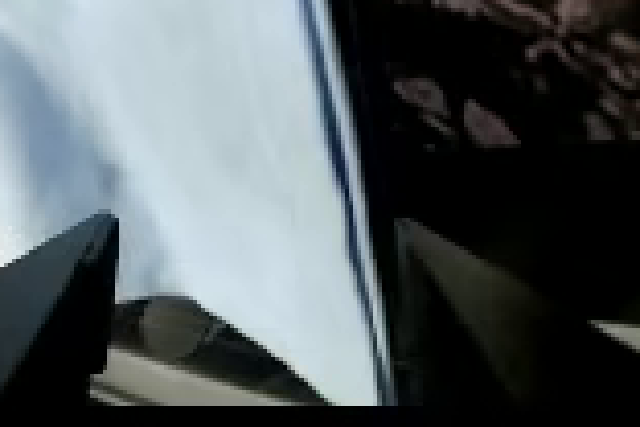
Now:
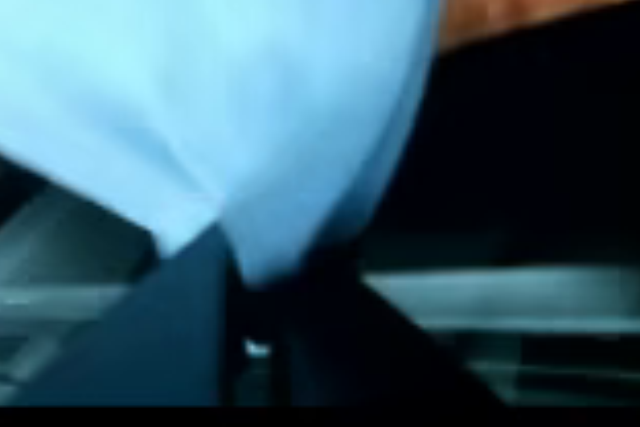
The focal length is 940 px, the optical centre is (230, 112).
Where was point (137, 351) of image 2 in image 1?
on the gripper
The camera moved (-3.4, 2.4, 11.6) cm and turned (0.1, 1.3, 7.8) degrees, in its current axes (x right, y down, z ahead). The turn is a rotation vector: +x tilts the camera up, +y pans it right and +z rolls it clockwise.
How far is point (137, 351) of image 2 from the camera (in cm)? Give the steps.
Same point in image 1: it moves with the camera, so can't triangulate
Depth by eye: about 10.6 cm
